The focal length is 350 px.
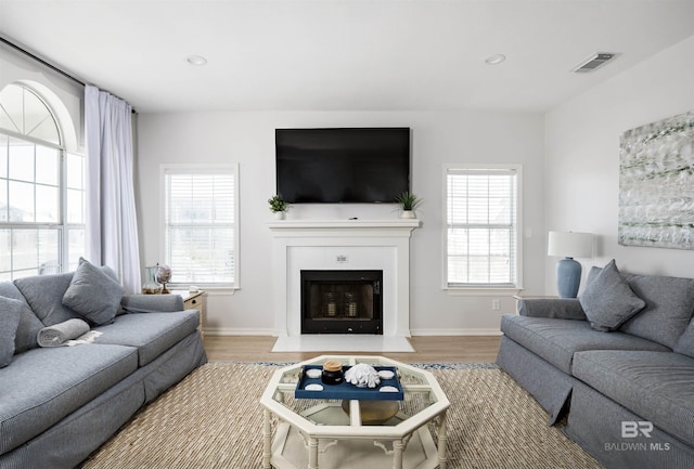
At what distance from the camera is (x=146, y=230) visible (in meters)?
4.24

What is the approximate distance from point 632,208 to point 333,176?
2.83 metres

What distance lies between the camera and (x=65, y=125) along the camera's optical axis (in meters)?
3.32

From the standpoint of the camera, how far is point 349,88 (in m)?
3.46

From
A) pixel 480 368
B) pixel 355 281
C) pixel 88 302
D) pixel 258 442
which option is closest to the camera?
pixel 258 442

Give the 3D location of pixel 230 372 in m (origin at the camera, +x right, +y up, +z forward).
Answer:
(-1.02, -1.20, 3.09)

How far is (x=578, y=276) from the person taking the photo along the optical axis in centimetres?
328

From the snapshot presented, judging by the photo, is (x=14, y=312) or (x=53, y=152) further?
(x=53, y=152)

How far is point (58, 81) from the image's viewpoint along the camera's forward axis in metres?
3.11

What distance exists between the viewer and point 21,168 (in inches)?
114

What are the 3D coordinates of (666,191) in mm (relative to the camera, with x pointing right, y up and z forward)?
(2413, 328, 2674)

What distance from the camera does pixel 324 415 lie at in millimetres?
2068

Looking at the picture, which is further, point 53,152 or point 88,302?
point 53,152

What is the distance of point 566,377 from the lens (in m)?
2.27

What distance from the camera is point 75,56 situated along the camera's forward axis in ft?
9.23

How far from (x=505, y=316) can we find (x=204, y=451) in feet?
8.24

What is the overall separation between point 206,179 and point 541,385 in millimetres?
3917

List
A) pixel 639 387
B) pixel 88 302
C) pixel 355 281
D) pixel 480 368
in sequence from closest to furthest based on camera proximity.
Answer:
1. pixel 639 387
2. pixel 88 302
3. pixel 480 368
4. pixel 355 281

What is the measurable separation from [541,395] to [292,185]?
308cm

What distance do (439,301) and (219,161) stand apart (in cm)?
310

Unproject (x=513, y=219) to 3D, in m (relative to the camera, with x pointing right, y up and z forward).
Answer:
(2.02, 0.18, 4.29)

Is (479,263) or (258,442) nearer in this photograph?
(258,442)

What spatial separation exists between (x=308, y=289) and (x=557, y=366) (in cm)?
265
